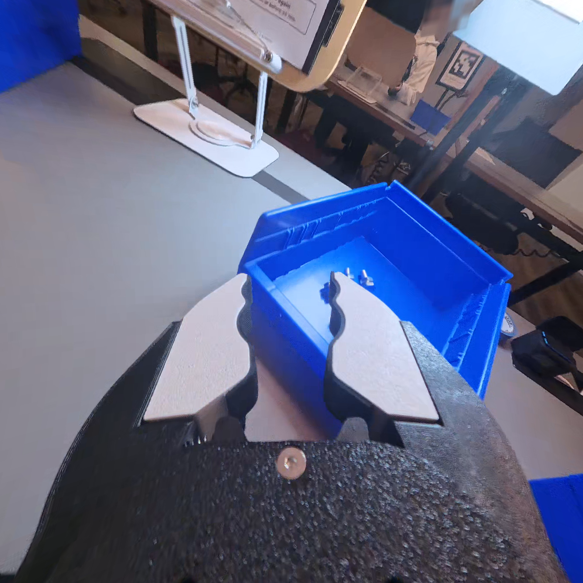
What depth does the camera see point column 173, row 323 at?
roughly 9.2 cm
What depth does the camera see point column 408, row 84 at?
roughly 156.9 cm
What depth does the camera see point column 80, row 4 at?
roughly 255.5 cm
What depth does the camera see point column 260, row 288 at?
roughly 22.7 cm
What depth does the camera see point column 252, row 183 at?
roughly 41.6 cm
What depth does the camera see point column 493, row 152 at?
roughly 181.6 cm
